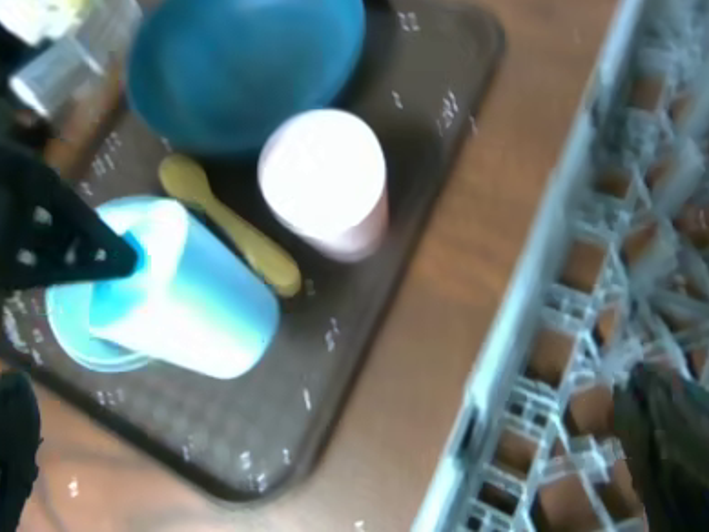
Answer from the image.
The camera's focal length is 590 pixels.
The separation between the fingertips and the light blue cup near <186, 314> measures 0.22 m.
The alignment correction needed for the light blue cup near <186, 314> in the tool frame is 0.07 m to the left and 0.11 m down.
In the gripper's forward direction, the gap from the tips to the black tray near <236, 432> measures 0.22 m.
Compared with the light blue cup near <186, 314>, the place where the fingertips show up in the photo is lower.
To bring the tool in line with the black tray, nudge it left.
